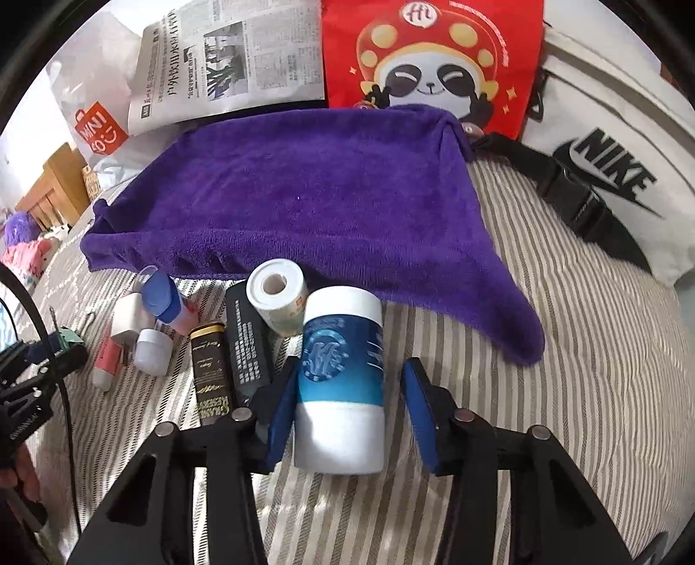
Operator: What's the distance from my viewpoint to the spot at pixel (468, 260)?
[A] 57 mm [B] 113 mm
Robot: [B]
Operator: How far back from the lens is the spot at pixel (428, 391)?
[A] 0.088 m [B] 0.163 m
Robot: [A]
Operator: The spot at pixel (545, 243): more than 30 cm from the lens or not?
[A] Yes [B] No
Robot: [B]
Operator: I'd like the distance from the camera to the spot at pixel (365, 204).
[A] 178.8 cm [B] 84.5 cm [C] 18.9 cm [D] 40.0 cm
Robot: [C]
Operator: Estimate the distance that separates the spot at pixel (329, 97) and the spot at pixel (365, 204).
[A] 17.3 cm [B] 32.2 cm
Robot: [A]
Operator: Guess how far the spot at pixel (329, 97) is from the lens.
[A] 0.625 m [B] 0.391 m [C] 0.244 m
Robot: [C]
